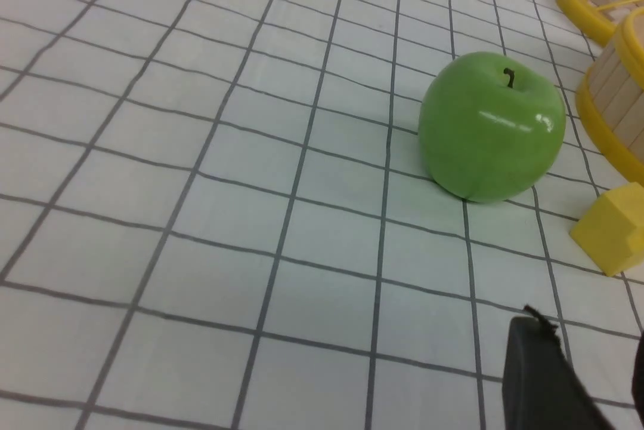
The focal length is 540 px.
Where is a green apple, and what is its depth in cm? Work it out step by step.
Location: (491, 117)
Opposite edges: (456, 195), (521, 64)
Apparent span = √((521 − 456)² + (195 − 64)²) = 146 px
Physical span ≈ 7.8 cm
Distance from the camera = focal length × physical span ÷ apparent span = 540 × 7.8 ÷ 146 = 28.8 cm
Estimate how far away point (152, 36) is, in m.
0.32
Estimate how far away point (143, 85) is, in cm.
29.1
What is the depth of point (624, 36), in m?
0.39
